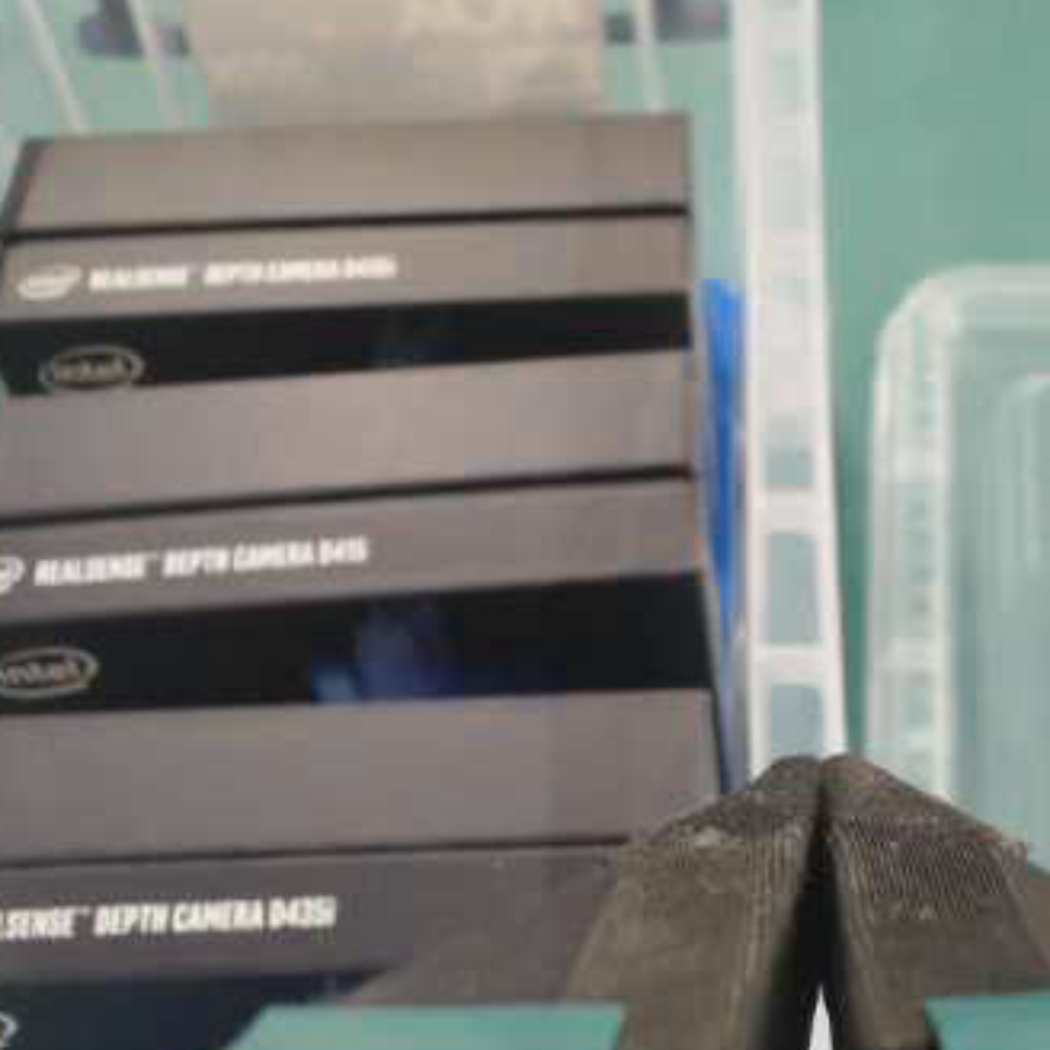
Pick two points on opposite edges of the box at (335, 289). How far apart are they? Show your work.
Real span ~ 3.1 cm
Edge pixels: (332, 228), (339, 369)
Span in the image = sqrt((339 - 332)**2 + (369 - 228)**2) = 141 px
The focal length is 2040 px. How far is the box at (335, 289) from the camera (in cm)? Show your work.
Distance from the camera = focal length * real span / span in the image = 2040 * 3.1 / 141 = 44.9 cm
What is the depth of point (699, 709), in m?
0.35
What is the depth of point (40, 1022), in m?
0.33
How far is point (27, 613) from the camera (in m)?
0.37
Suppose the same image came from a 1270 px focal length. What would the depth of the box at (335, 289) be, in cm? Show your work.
Distance from the camera = focal length * real span / span in the image = 1270 * 3.1 / 141 = 27.9 cm
